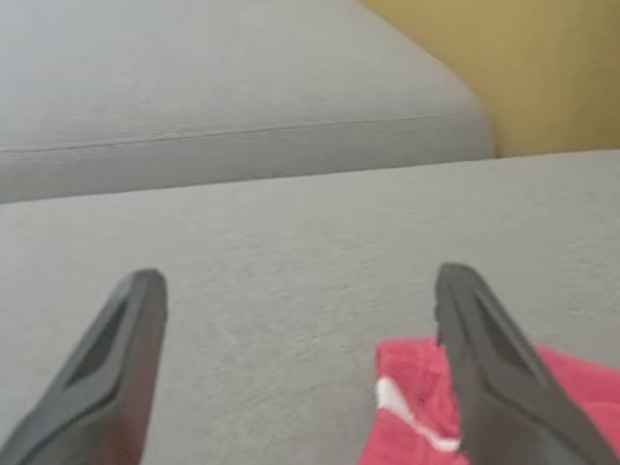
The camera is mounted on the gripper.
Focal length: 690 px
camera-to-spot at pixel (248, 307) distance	32.7 centimeters
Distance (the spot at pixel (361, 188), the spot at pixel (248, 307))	15.2 centimeters
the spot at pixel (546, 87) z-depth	70.9 centimeters
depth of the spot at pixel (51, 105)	56.5 centimeters
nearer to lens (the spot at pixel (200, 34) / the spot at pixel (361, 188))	the spot at pixel (361, 188)
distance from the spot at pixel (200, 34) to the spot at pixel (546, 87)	35.9 centimeters
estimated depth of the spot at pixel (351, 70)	68.5 centimeters
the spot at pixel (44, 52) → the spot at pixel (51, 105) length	9.4 centimeters
